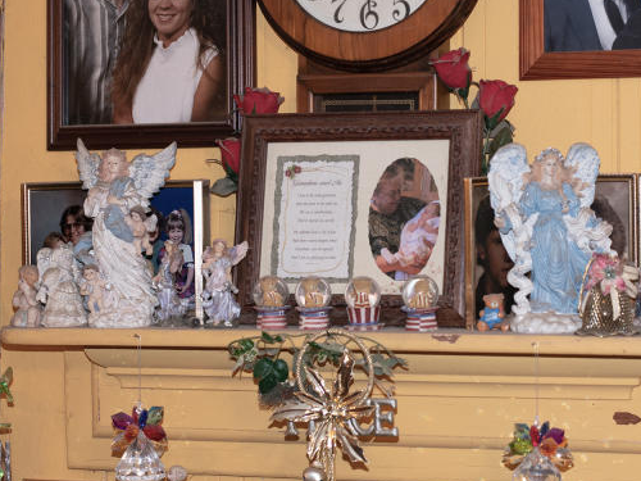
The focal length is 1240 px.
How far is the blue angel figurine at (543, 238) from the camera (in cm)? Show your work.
Opposite edges: (520, 144), (552, 333)
Real size: about 32.3 cm
Size in the image = sqrt((552 - 520)^2 + (333 - 144)^2) = 192 px
Depth = focal length * real size / size in the image = 1240 * 32.3 / 192 = 208.6 cm
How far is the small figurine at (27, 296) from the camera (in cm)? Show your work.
Opposite edges: (29, 264), (24, 328)
Real size: about 12.1 cm
Size in the image = sqrt((29 - 24)^2 + (328 - 264)^2) = 64 px
Depth = focal length * real size / size in the image = 1240 * 12.1 / 64 = 234.4 cm
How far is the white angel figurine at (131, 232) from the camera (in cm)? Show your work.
Opposite edges: (123, 151), (118, 328)
Real size: about 32.6 cm
Size in the image = sqrt((123 - 118)^2 + (328 - 151)^2) = 177 px
Depth = focal length * real size / size in the image = 1240 * 32.6 / 177 = 228.4 cm
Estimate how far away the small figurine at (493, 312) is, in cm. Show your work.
Opposite edges: (491, 293), (491, 330)
Real size: about 6.2 cm
Size in the image = 330 - 293 = 37 px
Depth = focal length * real size / size in the image = 1240 * 6.2 / 37 = 207.8 cm
